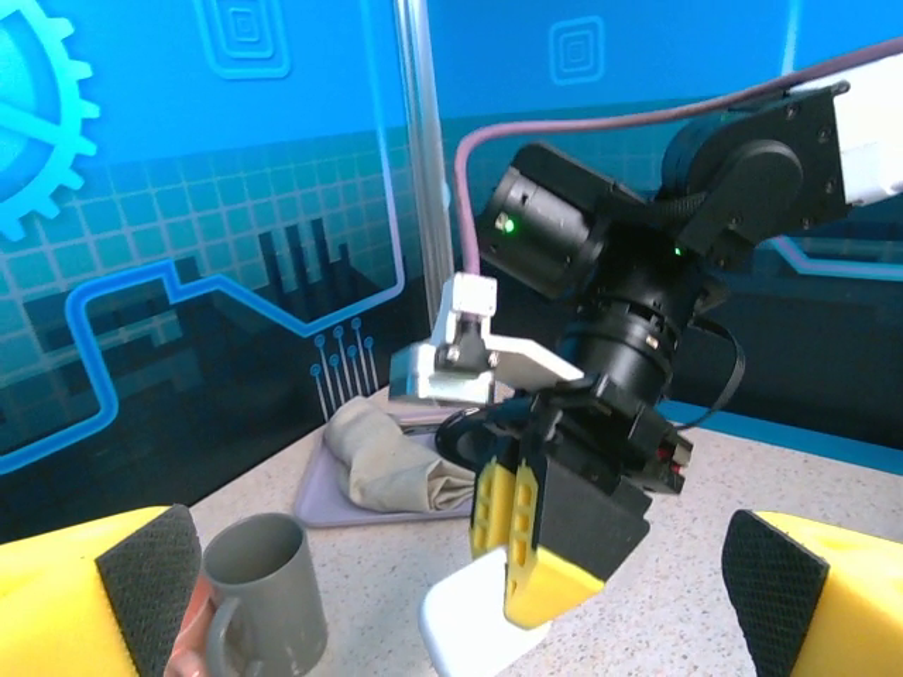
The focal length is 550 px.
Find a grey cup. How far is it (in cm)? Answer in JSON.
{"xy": [258, 586], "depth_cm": 39.6}
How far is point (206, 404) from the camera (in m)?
0.675
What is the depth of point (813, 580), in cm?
7.2
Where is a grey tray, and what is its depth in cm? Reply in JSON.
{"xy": [320, 504], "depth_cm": 64.4}
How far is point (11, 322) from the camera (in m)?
0.507
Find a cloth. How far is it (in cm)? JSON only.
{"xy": [390, 473], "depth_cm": 62.9}
